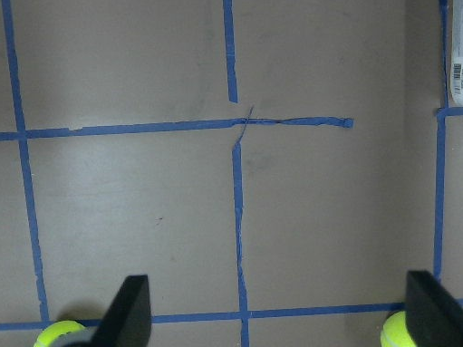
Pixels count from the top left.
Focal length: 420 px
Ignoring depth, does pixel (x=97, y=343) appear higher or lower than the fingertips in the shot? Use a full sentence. Pixel (x=97, y=343) is lower in the shot.
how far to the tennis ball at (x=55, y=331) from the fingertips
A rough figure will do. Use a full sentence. The distance separating the tennis ball at (x=55, y=331) from the fingertips is 426 mm.
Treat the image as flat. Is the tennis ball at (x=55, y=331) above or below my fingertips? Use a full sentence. In the image, the tennis ball at (x=55, y=331) is below the fingertips.
